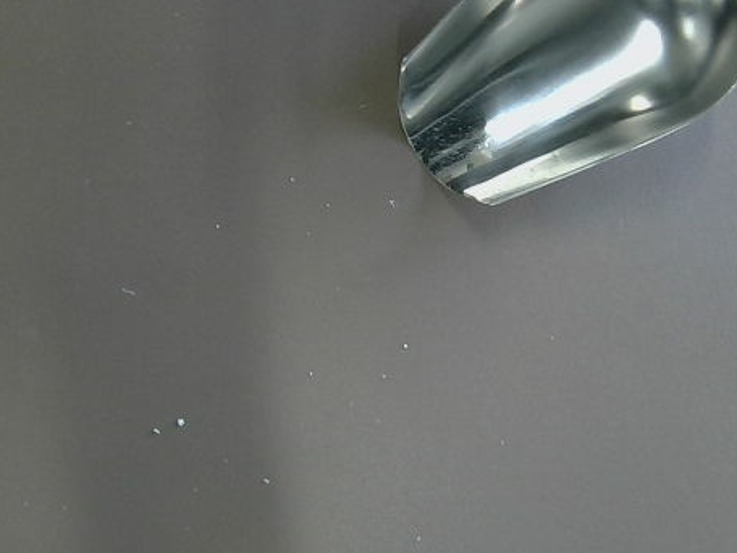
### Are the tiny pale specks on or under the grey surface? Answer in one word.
On

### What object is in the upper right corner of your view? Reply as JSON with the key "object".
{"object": "metal scoop"}

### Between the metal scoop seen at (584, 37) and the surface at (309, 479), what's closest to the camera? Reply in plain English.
Between the metal scoop seen at (584, 37) and the surface at (309, 479), the one more in the foreground is the metal scoop seen at (584, 37).

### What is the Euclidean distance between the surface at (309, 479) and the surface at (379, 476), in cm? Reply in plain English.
The surface at (309, 479) and the surface at (379, 476) sit about 3.1 centimetres from each other.

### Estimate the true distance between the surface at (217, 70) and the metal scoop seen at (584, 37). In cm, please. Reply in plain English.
A straight line from the surface at (217, 70) to the metal scoop seen at (584, 37) would be 15.3 centimetres long.

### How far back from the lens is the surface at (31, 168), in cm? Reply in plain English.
Looking through the camera, the surface at (31, 168) is about 32.4 centimetres away.

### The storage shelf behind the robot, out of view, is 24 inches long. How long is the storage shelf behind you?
The storage shelf behind me is 24 inches long.

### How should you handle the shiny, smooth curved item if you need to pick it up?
Grip it firmly but gently, since its polished surface could be slippery.

